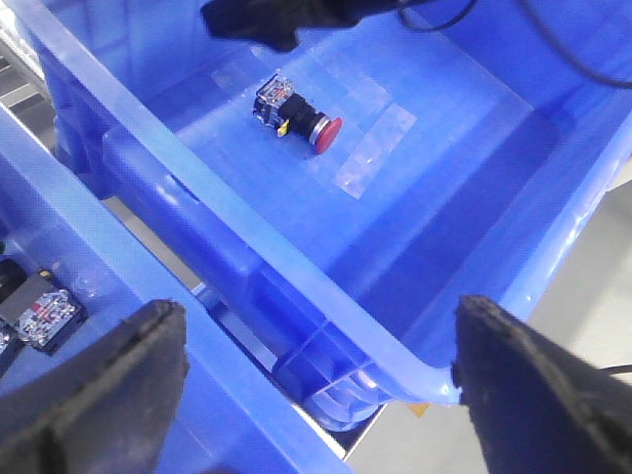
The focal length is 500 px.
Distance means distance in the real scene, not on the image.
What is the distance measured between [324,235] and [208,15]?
209 mm

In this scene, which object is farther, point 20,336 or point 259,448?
point 20,336

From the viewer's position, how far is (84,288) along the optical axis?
0.966ft

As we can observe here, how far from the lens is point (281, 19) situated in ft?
0.921

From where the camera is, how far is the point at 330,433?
37.4 centimetres

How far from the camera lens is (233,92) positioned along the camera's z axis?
1.616 feet

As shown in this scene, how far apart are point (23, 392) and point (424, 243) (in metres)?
0.420

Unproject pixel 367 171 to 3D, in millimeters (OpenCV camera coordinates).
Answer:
(50, -64, 489)

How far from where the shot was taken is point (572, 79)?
531 mm

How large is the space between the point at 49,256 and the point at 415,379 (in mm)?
226

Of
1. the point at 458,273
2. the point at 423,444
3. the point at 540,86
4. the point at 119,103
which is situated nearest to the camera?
the point at 119,103

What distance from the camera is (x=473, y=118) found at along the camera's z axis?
1.822ft

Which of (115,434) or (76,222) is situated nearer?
(115,434)

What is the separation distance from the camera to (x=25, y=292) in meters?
0.319

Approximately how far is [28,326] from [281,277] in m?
0.176

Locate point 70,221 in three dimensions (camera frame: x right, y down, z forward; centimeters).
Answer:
(-10.5, -0.7, 21.7)

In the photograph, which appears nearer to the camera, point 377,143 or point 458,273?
point 458,273

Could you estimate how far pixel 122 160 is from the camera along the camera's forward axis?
26.0 centimetres

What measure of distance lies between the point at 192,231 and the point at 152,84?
253 mm

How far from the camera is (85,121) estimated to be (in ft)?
0.994

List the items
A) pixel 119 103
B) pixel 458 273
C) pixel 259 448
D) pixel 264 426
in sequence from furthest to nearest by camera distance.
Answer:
1. pixel 458 273
2. pixel 119 103
3. pixel 259 448
4. pixel 264 426

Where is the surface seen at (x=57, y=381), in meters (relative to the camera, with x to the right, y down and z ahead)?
(-0.039, 0.022, 0.077)

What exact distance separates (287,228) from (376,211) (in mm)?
90
